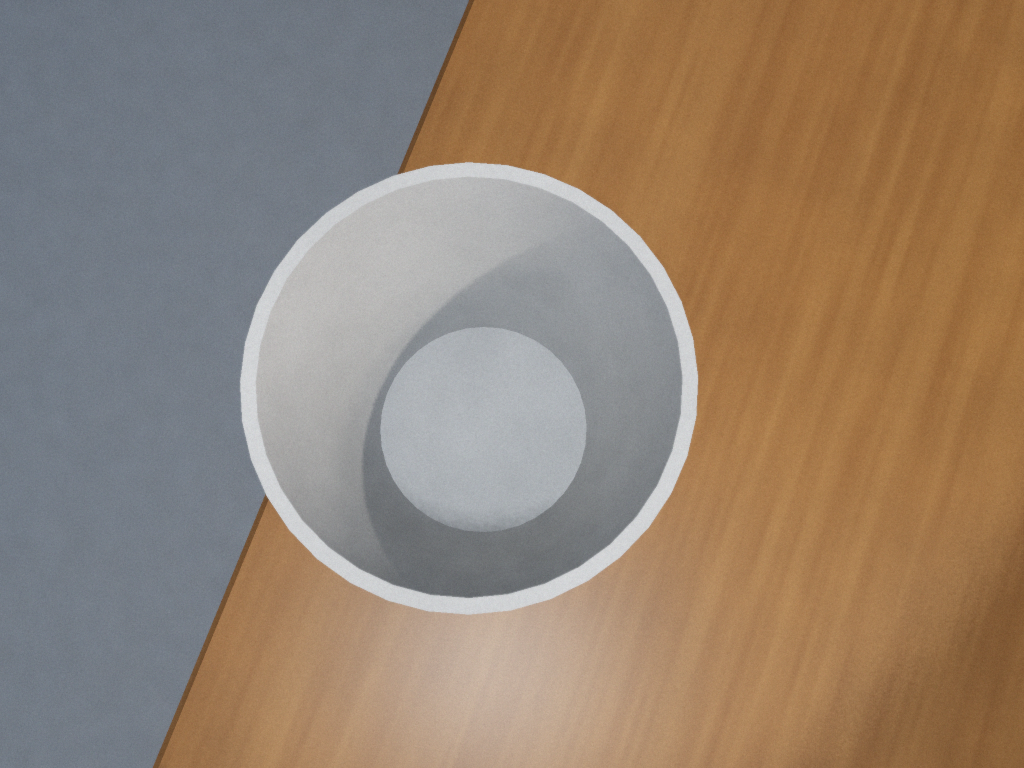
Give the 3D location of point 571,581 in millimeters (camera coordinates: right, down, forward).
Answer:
(11, 37, 183)

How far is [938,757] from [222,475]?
964 millimetres

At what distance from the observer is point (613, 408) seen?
23.8 centimetres

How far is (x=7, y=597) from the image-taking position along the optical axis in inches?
42.94

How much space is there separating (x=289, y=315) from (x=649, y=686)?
0.138 meters

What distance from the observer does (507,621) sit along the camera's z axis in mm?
261

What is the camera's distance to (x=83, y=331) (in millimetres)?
1140

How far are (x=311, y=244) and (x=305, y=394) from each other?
0.037 metres

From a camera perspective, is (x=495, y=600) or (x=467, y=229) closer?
(x=495, y=600)

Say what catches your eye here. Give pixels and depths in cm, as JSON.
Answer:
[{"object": "cup", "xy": [469, 388], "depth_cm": 26.8}]

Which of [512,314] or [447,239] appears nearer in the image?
[447,239]

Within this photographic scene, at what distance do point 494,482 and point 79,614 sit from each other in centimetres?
98.0

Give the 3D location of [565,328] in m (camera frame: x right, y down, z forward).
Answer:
(0.014, -0.014, 0.249)

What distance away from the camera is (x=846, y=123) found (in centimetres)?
28.4

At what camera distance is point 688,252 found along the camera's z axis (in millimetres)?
278

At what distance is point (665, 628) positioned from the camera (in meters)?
0.261

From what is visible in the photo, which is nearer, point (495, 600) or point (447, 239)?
point (495, 600)

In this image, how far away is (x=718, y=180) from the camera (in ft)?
0.923
